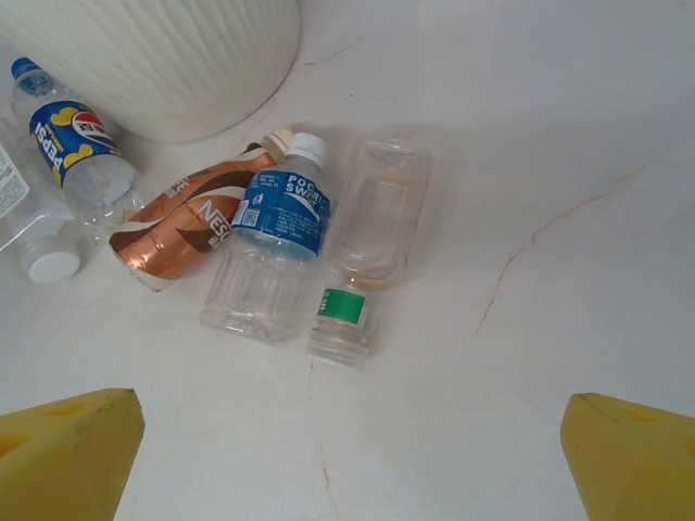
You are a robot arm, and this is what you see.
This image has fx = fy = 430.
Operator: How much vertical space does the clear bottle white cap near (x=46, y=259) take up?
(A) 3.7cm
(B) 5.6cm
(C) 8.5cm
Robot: A
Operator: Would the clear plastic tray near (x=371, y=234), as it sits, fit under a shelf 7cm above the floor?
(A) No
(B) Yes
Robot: B
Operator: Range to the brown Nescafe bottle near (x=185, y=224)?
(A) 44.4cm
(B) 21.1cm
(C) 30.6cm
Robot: C
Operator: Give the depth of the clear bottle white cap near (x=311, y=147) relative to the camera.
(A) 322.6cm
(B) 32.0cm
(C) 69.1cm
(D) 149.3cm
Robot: B
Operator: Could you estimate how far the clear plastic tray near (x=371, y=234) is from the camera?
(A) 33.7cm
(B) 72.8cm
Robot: A
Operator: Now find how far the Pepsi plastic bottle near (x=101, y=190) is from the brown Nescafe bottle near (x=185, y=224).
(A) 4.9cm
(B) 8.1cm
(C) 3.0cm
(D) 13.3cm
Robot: B
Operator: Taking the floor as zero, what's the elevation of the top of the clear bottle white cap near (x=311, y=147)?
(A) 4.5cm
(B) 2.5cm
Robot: A
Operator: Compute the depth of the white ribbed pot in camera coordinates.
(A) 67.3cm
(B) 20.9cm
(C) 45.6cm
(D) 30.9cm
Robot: D
